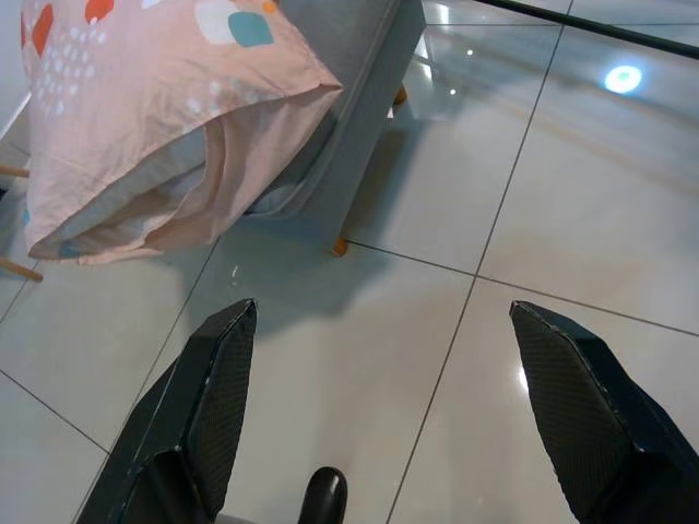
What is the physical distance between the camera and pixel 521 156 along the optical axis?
0.897 metres

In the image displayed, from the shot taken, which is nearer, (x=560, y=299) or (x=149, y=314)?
(x=560, y=299)

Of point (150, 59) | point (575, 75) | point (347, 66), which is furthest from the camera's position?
point (575, 75)

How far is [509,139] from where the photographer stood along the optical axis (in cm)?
92.1

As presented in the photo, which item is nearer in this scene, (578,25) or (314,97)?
(314,97)

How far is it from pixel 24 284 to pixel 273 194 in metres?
1.141

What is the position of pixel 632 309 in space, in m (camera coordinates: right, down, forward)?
(0.468, 0.087, 0.713)

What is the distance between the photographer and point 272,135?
50.4 cm

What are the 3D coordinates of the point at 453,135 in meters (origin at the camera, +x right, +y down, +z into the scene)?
(0.238, -0.264, 0.969)

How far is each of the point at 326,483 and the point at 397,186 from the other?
1.945 feet

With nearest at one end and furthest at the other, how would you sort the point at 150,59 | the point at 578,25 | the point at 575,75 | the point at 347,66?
the point at 150,59 < the point at 347,66 < the point at 578,25 < the point at 575,75

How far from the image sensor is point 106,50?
0.502m

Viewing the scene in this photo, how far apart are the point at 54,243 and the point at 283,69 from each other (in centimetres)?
34.3

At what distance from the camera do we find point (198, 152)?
0.503 metres

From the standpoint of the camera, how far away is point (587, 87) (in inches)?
35.97

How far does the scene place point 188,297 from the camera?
1.053 m

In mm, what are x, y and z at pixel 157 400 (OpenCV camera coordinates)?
(-32, 25, 76)

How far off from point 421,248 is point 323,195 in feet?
0.979

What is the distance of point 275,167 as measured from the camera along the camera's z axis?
524 mm

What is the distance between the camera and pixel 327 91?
48.3 centimetres

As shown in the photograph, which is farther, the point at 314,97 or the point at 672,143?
the point at 672,143

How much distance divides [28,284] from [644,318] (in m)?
1.524

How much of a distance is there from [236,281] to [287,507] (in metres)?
0.478
